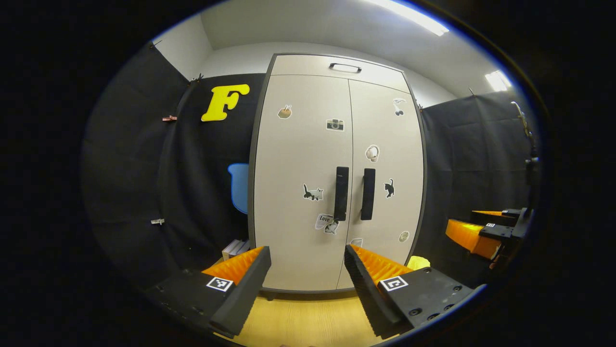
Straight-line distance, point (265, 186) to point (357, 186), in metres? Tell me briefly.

approx 0.240m

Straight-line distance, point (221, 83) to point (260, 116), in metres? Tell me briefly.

approx 0.774m

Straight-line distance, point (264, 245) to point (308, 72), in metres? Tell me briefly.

approx 0.628m

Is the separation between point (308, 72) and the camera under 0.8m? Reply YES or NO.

YES

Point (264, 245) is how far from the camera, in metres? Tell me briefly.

The camera is 0.383m from point (264, 245).

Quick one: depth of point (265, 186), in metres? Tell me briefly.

It's 0.386m away.

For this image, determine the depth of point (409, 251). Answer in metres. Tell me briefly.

I'd estimate 0.381m.

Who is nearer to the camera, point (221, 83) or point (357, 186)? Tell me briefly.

I'd say point (357, 186).

